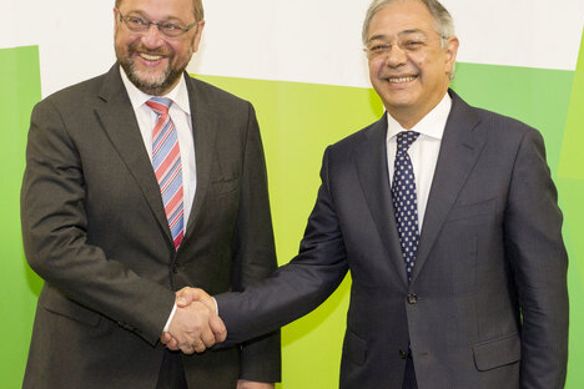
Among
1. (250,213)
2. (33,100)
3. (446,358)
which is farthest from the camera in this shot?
(33,100)

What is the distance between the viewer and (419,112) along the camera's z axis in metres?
2.35

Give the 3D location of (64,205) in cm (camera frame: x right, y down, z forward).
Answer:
(-66, 3, 230)

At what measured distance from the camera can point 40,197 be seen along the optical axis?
7.61 feet

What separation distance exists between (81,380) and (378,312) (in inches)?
35.1

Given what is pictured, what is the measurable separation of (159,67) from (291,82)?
1.12 meters

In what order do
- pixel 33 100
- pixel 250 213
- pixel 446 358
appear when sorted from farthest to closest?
pixel 33 100 → pixel 250 213 → pixel 446 358

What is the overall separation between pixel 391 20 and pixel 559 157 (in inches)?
53.0

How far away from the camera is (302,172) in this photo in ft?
11.7

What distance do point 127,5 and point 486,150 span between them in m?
1.18

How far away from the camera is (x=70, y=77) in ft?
11.1

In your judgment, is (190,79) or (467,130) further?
(190,79)

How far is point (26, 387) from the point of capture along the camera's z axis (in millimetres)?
2453

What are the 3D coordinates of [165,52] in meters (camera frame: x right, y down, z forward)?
(-0.39, -0.44, 2.46)

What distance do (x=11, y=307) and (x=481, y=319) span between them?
7.01ft

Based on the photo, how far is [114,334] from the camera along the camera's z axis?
239 cm

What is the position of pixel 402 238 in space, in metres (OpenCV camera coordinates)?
(0.31, 0.12, 2.26)

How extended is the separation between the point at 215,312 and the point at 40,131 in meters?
0.76

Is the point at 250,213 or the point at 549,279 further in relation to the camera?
the point at 250,213

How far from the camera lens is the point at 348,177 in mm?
2413

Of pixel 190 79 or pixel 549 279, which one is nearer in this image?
pixel 549 279

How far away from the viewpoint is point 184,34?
8.21ft

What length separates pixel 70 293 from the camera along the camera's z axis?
90.8 inches
